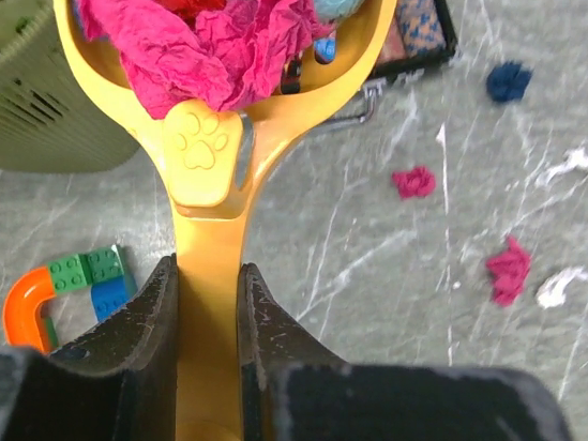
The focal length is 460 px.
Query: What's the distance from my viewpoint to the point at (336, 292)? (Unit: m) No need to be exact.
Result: It's 0.50 m away.
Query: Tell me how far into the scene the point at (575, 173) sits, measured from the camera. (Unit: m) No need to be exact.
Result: Around 0.55 m.
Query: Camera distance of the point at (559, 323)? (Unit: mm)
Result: Looks like 530 mm.
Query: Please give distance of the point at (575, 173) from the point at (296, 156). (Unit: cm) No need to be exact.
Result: They're about 31 cm apart.
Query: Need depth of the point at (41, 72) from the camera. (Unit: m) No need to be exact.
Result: Depth: 0.22 m.
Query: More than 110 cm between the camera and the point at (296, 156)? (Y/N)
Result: N
